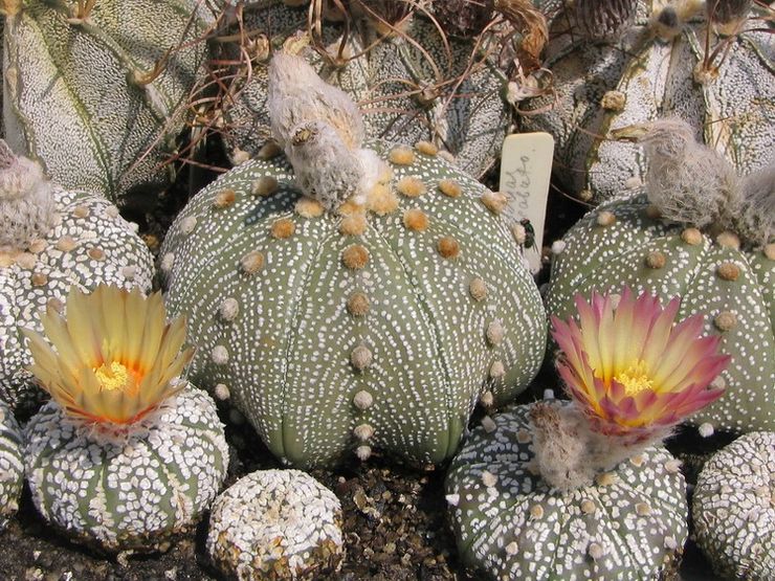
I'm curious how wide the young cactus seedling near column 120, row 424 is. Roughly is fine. ~49 mm
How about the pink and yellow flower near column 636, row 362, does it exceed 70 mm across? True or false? false
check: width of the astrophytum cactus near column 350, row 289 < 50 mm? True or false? false
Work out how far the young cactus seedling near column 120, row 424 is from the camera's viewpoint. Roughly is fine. ~345 mm
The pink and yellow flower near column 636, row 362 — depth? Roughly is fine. ~346 mm
